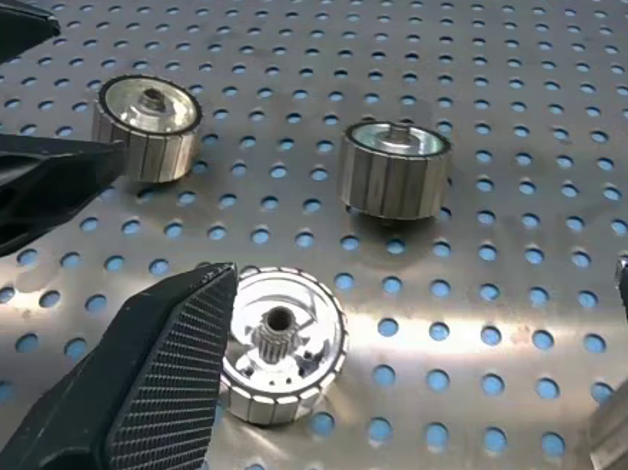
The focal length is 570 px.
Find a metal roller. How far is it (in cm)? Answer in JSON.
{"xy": [143, 112], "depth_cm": 20.4}
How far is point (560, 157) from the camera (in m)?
0.233
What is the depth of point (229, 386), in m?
0.142
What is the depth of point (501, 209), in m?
0.213
